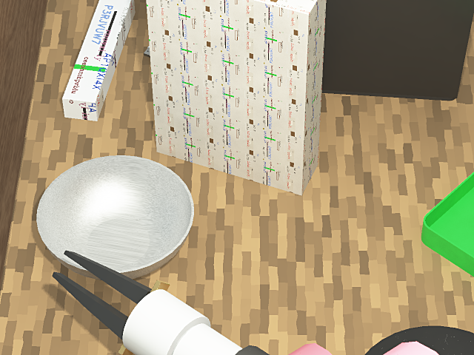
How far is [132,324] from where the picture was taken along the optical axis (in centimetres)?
146.3

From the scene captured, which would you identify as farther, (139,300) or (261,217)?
(261,217)

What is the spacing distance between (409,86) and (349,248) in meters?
0.27

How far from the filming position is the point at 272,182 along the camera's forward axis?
1764mm

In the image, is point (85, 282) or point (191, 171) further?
point (191, 171)

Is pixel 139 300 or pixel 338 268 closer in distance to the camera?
pixel 139 300

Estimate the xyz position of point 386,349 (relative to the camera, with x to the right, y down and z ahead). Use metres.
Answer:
(0.165, 0.190, 1.586)

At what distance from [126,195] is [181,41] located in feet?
0.69

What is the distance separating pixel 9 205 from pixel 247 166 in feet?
3.54

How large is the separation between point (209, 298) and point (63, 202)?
0.22m

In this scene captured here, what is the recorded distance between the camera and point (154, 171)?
1727 mm

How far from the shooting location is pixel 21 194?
1767 millimetres

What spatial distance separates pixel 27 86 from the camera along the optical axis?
2.97 meters

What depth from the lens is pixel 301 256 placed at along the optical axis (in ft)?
5.56

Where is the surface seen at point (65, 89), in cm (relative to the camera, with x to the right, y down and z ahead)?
(-22.0, -11.3, 184.2)

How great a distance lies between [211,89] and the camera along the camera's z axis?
66.56 inches

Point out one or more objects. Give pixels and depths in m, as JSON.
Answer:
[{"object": "box", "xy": [98, 59], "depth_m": 1.880}]

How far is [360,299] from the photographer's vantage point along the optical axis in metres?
1.65
